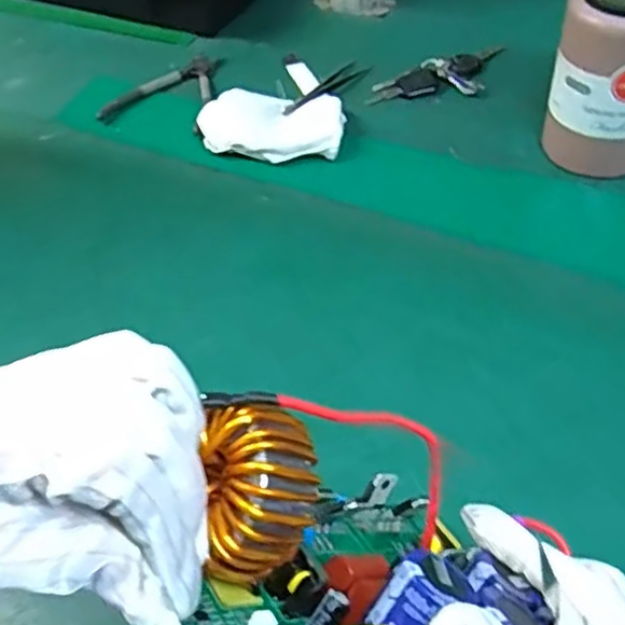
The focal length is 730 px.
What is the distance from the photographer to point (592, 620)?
0.895ft

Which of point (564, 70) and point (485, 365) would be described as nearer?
point (485, 365)

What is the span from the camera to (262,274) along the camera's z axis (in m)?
0.558

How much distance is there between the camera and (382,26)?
2.670 feet

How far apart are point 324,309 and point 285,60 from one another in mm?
357

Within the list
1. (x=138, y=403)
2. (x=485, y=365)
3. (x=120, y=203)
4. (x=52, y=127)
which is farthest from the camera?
(x=52, y=127)

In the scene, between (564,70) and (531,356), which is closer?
(531,356)

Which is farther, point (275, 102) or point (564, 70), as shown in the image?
point (275, 102)

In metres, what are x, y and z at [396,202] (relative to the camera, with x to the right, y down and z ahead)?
(0.069, -0.091, 0.605)

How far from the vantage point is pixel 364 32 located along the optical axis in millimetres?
809

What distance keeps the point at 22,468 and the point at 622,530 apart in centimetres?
32.2

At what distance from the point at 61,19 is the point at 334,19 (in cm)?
31.6

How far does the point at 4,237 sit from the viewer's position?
611 millimetres

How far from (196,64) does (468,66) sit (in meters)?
0.275

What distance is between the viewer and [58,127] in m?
0.690

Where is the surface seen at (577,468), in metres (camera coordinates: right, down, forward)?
(0.155, 0.091, 0.430)

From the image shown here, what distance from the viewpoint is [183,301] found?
55.1cm

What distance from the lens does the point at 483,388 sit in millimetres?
467

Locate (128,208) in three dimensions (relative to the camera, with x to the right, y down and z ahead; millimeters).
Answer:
(-154, -87, 616)

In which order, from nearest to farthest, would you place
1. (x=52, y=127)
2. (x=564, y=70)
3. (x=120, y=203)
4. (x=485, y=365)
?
(x=485, y=365), (x=564, y=70), (x=120, y=203), (x=52, y=127)

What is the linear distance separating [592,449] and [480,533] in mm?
165

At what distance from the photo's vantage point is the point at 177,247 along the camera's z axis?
584 millimetres

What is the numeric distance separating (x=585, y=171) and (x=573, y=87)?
7.8 cm
